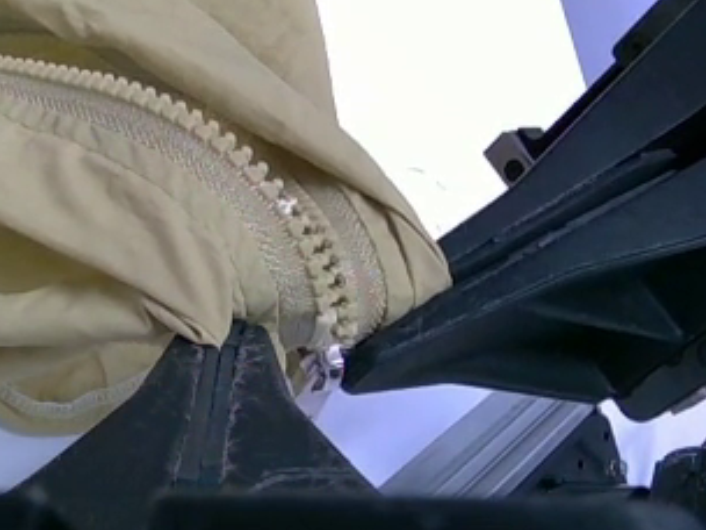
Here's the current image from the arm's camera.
Input: Where along the depth axis is pixel x=409, y=340, counting from the camera in centimetres?
Output: 16.7 cm
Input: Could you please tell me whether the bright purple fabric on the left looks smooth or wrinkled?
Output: The fabric on the left is actually beige rather than bright purple, and it looks wrinkled.
Input: Work out which of pixel x=607, y=442 and pixel x=138, y=414 is closer to the camera.
Output: pixel x=138, y=414
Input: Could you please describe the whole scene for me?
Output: A close-up view shows beige fabric with a chunky zipper and a shiny metal piece near its end. Black gripper parts reach in from the bottom and the right, touching or close to the fabric. Behind them are a very bright white area, a pale surface and a grey metal bar.
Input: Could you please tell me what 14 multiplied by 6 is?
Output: 14 multiplied by 6 is 84.
Input: What is the distance between the camera and the zipper teeth near x=245, y=156 in centimetres?
Output: 15.3 cm
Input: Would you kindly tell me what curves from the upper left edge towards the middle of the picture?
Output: It is a zipper with chunky teeth.
